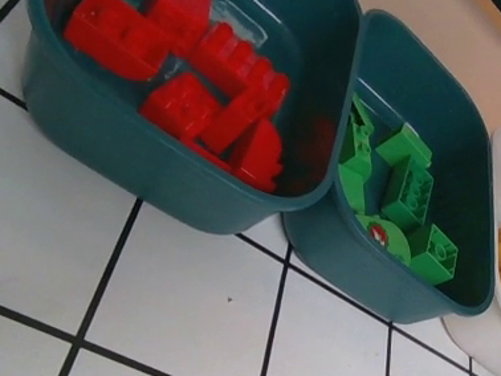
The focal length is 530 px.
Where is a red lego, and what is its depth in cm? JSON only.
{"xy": [108, 31], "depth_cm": 27.9}
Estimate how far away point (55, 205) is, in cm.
24.9
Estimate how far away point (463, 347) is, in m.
0.433
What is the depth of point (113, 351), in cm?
24.3
